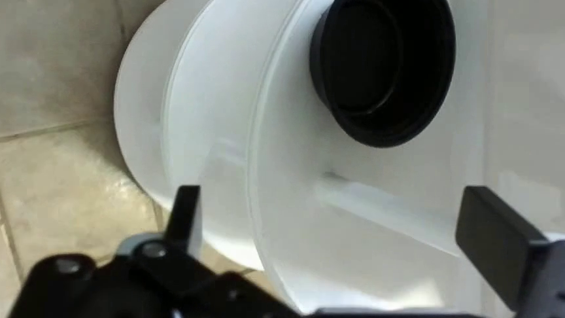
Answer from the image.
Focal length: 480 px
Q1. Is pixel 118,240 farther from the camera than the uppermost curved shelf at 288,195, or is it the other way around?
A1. Pixel 118,240

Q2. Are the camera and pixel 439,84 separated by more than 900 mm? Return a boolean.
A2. False

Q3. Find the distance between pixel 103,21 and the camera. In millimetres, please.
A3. Approximately 922 mm

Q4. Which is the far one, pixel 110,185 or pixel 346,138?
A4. Pixel 110,185

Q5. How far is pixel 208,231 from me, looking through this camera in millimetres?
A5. Approximately 761 mm

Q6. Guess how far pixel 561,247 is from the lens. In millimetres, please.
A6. Approximately 125 mm

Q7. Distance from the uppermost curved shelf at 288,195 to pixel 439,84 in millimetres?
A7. Approximately 199 mm

